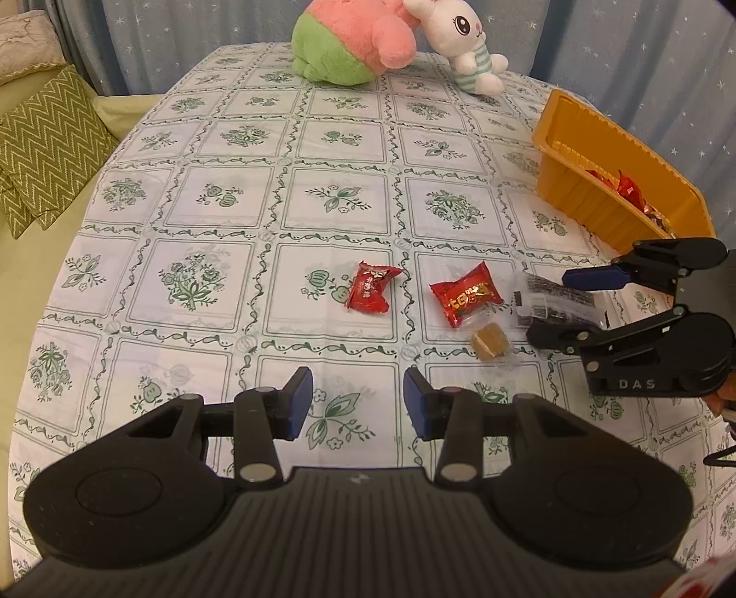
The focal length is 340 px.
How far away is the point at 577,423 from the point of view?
68mm

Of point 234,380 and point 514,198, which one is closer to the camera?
point 234,380

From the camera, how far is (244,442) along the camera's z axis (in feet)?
0.23

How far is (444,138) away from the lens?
338 mm

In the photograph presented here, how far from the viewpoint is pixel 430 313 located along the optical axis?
0.736 feet

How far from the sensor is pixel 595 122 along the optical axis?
329mm

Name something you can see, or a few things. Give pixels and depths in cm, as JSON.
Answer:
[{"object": "orange tray", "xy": [598, 202], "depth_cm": 25.0}, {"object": "brown cube sweet", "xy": [490, 341], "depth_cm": 20.4}, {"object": "pink-and-green plush", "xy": [354, 43], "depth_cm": 31.9}, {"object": "white rabbit plush", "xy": [464, 42], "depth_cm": 34.9}]

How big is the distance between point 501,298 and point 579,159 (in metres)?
0.29

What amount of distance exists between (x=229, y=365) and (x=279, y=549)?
163 millimetres

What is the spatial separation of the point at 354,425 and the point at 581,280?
189 mm

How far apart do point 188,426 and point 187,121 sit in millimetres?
373

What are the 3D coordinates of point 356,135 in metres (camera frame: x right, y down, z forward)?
(-0.003, -0.158, 0.324)

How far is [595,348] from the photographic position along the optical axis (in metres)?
0.16

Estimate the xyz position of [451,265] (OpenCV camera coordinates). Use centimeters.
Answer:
(6.8, -1.9, 24.8)

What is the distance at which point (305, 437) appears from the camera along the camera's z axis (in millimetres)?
174

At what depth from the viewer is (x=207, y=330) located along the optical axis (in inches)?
7.94

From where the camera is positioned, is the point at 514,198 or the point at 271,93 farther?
the point at 271,93

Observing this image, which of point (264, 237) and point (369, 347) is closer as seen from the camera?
point (369, 347)
